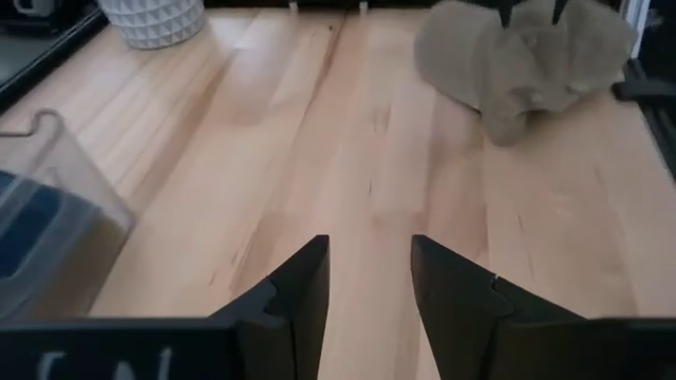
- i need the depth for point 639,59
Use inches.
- About 15.5 inches.
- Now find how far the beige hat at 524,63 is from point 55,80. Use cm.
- Roughly 58.3 centimeters in a straight line.
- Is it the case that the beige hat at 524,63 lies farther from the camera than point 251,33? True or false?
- False.
